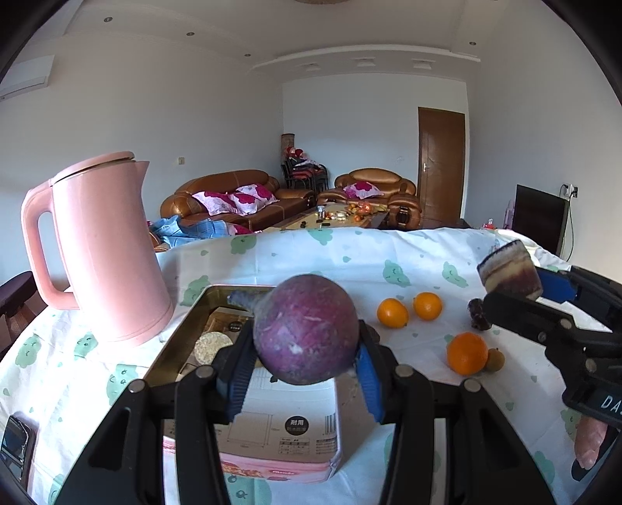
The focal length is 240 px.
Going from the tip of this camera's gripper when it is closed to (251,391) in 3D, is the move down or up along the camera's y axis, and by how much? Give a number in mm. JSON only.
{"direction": "down", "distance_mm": 79}

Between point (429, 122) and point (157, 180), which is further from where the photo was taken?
point (429, 122)

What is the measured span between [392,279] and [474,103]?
4347mm

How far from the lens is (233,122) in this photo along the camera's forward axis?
2982mm

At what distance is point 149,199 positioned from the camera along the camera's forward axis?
6.904 feet

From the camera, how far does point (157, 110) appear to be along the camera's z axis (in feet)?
6.061

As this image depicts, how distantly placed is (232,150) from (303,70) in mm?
2146

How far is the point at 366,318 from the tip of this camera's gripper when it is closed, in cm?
18.1

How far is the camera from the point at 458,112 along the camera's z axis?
2.890 m

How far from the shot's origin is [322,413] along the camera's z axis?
0.556ft

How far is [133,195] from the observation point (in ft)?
0.713

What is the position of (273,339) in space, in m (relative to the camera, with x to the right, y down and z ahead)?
(-0.012, 0.027, 0.085)

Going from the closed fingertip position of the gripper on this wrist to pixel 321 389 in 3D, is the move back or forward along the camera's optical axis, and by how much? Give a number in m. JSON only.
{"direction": "forward", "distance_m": 0.062}

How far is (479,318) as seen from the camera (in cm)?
23.4

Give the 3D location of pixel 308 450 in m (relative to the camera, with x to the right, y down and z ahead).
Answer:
(0.003, 0.137, 0.138)

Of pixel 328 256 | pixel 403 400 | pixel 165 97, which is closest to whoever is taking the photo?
pixel 403 400

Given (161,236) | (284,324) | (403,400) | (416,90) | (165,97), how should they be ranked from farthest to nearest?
(416,90)
(165,97)
(161,236)
(284,324)
(403,400)

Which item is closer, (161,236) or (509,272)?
(509,272)

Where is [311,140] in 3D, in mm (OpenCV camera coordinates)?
(129, -2409, 4099)

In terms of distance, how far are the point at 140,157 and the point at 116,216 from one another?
2.503 meters

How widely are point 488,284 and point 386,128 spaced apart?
4.419 meters

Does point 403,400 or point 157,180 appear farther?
point 157,180

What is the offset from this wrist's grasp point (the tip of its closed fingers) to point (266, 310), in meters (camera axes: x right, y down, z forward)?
(-0.015, -0.017, -0.038)

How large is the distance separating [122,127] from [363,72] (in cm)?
400.8

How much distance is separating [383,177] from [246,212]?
7.681 ft

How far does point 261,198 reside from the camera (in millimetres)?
2877

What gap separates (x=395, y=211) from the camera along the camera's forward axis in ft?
10.019
